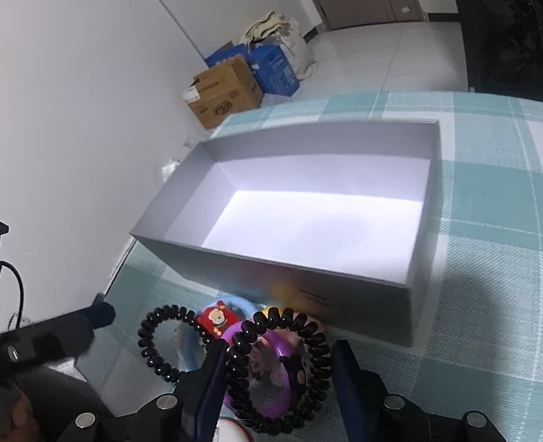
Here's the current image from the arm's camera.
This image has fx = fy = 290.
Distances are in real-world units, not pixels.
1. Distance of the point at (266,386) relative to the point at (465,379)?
0.101 m
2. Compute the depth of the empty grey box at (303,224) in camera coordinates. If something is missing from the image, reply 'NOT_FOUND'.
0.199 m
